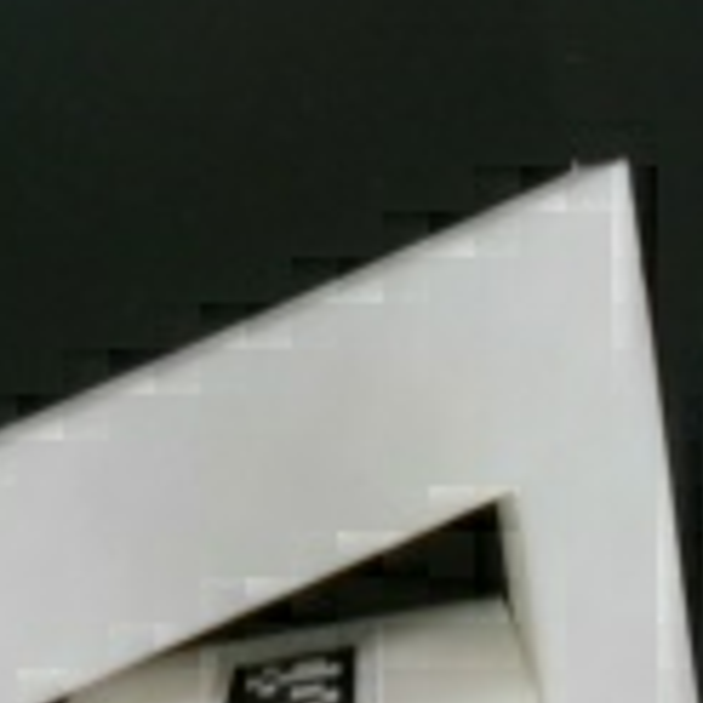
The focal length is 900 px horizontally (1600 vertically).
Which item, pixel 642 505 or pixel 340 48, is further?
pixel 340 48

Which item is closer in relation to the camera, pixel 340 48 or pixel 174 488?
pixel 174 488

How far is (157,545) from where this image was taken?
4.71 inches

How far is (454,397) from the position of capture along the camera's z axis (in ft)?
0.388

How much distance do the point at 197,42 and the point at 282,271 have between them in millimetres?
24

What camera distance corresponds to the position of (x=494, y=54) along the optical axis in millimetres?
144

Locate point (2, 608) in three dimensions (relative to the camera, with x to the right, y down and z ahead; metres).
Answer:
(-0.046, 0.019, 0.120)

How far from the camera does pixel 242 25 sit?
145 millimetres

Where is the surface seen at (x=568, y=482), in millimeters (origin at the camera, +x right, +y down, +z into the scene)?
(29, 10, 118)

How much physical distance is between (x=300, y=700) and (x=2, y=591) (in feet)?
0.133

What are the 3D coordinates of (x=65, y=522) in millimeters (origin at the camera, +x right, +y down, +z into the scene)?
(-37, 13, 120)

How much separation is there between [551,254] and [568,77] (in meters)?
0.033

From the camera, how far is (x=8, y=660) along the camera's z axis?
12.1cm

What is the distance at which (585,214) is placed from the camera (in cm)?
11.7

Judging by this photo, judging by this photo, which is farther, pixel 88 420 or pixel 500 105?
pixel 500 105

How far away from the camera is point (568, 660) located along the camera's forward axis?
0.119m

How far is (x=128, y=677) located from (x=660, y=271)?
9.2 centimetres

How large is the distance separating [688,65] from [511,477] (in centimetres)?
5.4

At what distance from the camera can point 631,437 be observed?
0.118 m

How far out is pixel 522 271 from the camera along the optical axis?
0.117 metres
